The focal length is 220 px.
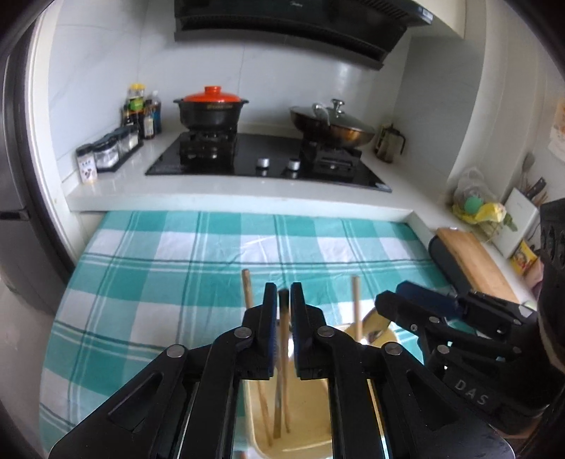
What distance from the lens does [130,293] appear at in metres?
0.304

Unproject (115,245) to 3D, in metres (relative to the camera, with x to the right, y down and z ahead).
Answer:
(-0.357, 0.025, 0.372)

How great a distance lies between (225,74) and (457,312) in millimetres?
1027

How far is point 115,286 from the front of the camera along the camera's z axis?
0.304 m

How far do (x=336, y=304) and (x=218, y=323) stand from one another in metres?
0.203

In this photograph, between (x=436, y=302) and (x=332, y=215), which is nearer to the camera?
(x=436, y=302)

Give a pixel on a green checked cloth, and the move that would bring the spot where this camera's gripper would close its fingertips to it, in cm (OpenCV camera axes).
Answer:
(177,254), offset (-20.2, 0.6, 26.0)

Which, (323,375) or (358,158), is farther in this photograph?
(358,158)

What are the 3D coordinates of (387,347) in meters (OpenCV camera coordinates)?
(0.040, 0.042, 0.066)

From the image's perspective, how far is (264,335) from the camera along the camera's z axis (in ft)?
0.259

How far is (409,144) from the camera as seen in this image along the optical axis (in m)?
0.826

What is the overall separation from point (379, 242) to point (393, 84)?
894 mm

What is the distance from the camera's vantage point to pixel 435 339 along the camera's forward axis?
88 mm

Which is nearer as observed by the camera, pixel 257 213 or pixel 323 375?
pixel 323 375

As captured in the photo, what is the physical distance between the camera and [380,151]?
95.1 cm

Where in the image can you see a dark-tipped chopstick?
[283, 353]

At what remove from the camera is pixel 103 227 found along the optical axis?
1.306 feet

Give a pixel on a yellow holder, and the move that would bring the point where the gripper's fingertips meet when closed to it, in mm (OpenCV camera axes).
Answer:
(304, 417), offset (31, 208, 81)

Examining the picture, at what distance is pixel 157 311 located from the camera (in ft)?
0.965

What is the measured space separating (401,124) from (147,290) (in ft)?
3.849
